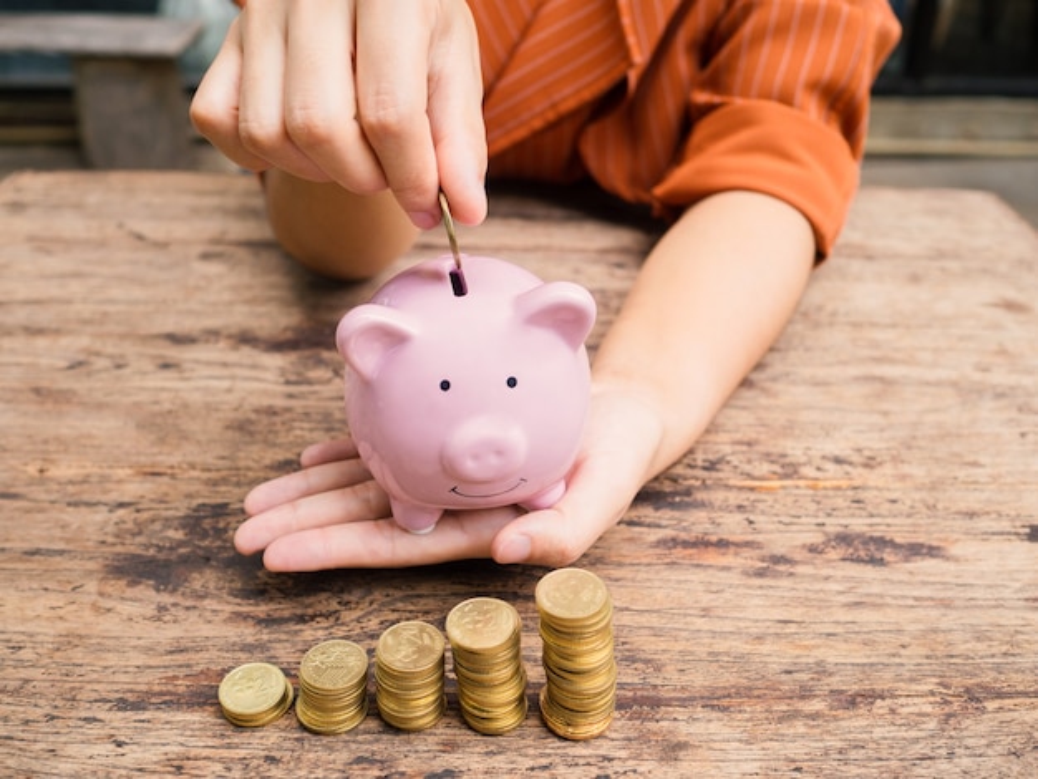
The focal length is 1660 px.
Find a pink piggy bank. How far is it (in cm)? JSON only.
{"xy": [468, 387], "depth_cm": 61.1}
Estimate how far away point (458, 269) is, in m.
0.636
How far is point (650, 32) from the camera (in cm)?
89.6
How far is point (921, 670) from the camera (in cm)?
63.6
